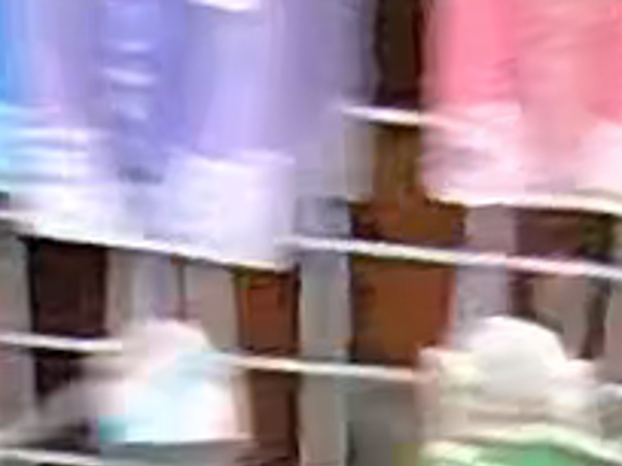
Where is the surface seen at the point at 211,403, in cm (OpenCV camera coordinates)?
(-3.3, 5.7, 71.6)

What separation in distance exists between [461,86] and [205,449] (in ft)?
0.551

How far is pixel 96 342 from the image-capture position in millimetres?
713

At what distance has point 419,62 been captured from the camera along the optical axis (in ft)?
2.085

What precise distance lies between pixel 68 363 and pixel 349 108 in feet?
0.493

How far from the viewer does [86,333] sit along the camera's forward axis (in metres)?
0.716

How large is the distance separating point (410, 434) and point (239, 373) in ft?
0.199

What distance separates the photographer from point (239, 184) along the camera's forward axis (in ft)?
1.938

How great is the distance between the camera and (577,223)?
2.169ft

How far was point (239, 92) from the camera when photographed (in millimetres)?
576

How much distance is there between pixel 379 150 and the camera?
2.153 feet

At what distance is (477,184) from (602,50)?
0.199ft

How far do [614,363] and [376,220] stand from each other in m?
0.091

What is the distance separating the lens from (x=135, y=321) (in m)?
0.706

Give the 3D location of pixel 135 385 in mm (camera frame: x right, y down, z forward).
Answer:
(-58, 51, 713)

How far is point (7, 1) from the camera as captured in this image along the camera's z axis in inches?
23.75

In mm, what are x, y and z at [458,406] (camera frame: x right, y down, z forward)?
(49, 58, 703)
